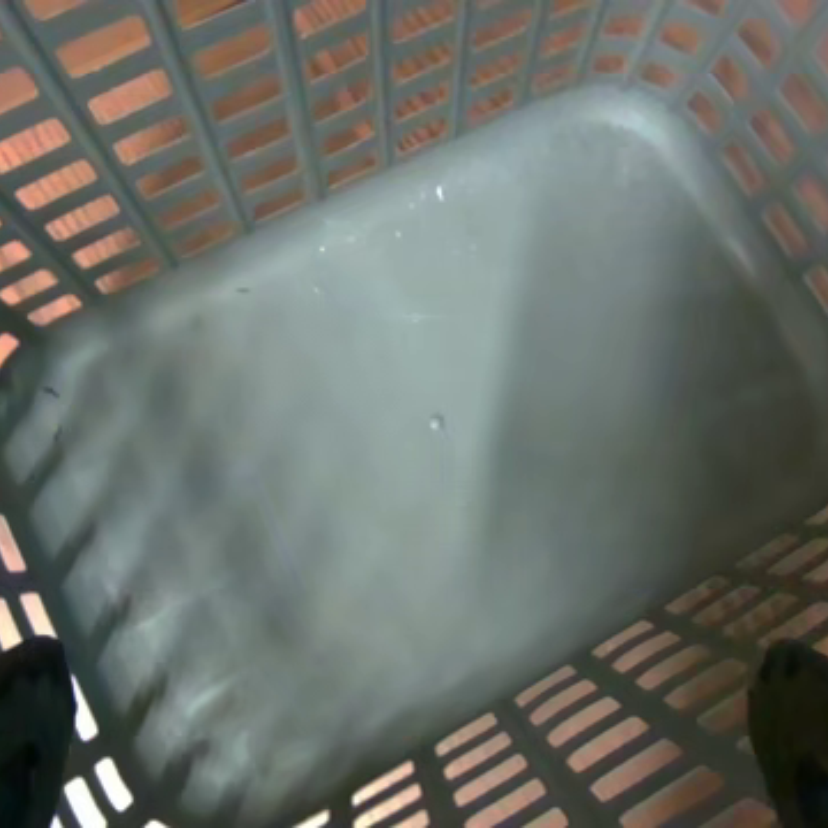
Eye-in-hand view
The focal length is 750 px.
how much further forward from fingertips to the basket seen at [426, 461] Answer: I'd say 21.9 cm.
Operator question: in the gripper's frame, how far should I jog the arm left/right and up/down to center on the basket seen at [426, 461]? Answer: Move 0.9 cm right and 9.2 cm down.
